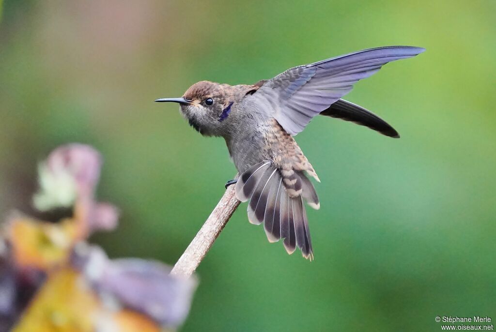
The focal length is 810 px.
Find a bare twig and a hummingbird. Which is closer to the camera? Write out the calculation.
Bare twig: at (207, 234), depth ~ 28.5 cm
Hummingbird: at (275, 131), depth ~ 36.9 cm
Depths: 28.5 < 36.9
Closer: bare twig
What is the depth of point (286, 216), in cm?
34.8
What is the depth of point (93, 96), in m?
0.436
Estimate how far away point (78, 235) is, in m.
0.188
